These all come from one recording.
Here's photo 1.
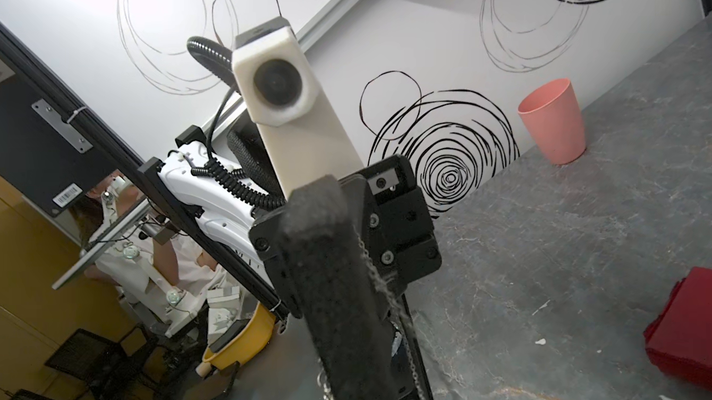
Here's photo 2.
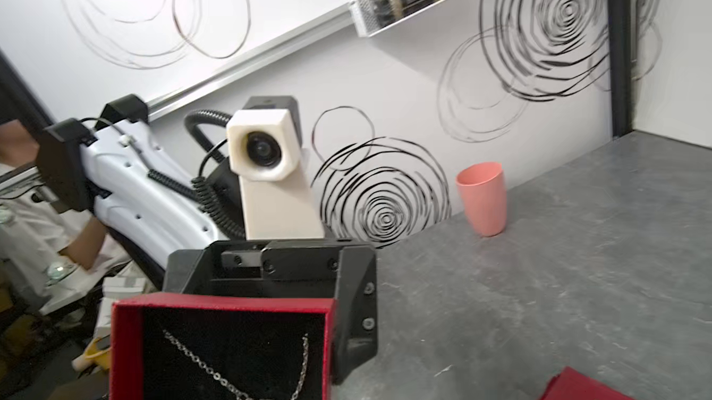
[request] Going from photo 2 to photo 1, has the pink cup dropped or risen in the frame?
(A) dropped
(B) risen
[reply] B
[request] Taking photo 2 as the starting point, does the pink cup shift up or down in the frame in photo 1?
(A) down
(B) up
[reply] B
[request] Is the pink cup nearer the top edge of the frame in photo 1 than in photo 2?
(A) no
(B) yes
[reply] B
